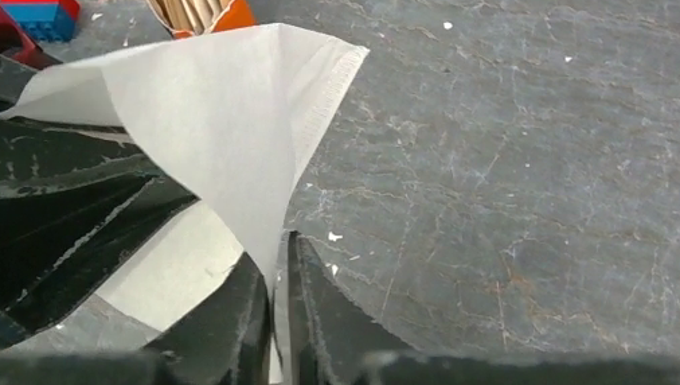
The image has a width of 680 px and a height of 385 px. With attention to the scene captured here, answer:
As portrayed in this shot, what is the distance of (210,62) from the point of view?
13.0 cm

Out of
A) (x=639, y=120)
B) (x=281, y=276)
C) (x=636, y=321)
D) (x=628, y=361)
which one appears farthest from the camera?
(x=639, y=120)

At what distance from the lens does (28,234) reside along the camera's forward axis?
0.430ft

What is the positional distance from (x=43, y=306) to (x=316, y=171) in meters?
0.333

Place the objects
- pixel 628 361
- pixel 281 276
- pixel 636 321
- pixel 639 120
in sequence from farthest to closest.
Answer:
pixel 639 120
pixel 636 321
pixel 281 276
pixel 628 361

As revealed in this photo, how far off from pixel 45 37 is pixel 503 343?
0.476m

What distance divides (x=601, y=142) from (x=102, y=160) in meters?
0.412

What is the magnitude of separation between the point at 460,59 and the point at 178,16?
0.230 meters

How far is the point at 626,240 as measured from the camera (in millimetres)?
429

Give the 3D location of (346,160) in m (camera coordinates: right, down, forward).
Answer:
(0.004, -0.025, 0.465)

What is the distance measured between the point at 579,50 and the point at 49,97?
447 millimetres

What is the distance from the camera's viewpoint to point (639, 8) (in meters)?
0.485

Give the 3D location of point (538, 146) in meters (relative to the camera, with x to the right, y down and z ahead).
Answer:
(0.149, -0.035, 0.456)

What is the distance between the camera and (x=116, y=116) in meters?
0.129

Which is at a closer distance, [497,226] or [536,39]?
[497,226]

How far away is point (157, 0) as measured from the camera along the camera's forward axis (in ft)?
1.259

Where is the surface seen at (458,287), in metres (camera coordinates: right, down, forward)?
(0.084, 0.068, 0.428)

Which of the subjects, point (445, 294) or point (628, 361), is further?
point (445, 294)

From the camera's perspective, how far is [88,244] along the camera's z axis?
0.142 m

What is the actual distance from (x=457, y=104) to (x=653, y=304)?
0.197m

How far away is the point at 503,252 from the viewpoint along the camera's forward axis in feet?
1.421

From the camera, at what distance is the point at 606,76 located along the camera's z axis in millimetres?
469

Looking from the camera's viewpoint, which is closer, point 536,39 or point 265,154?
point 265,154
